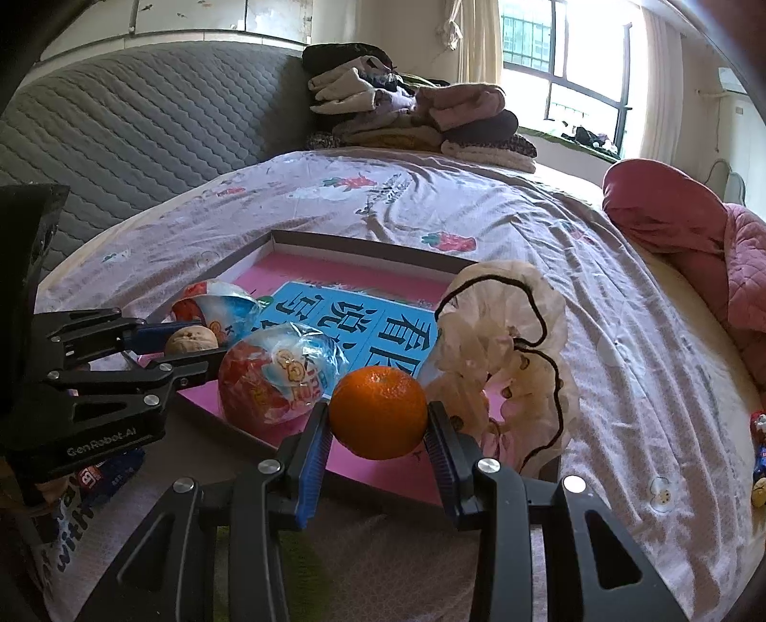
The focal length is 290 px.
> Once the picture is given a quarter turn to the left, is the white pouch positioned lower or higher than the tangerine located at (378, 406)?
higher
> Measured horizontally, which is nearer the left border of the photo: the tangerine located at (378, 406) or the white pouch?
the tangerine
